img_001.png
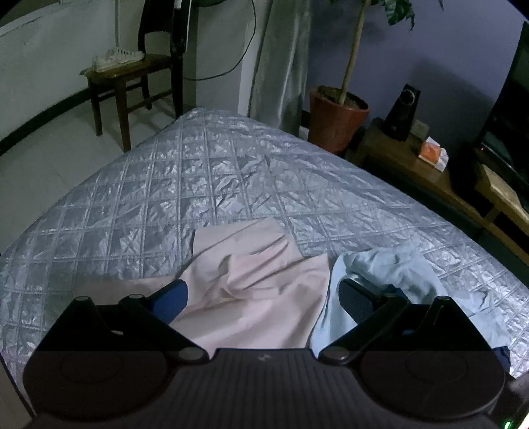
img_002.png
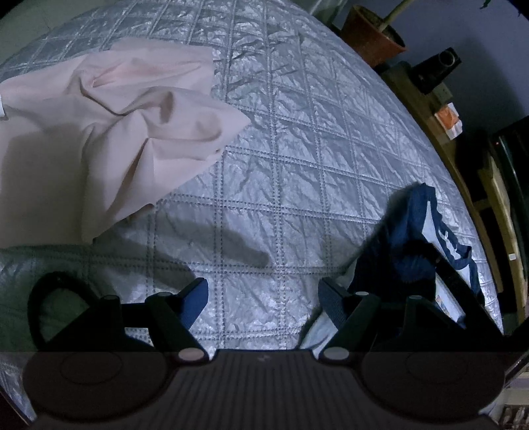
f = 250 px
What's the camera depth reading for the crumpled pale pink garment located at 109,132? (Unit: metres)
0.135
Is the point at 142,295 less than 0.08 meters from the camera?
no
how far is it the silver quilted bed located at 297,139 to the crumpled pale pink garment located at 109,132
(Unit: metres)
0.173
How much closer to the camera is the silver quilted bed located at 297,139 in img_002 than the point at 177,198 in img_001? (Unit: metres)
0.123
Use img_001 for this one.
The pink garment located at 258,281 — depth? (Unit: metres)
0.274
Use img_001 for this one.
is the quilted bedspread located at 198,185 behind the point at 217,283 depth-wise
yes
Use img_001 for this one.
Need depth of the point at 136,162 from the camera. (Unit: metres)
0.404
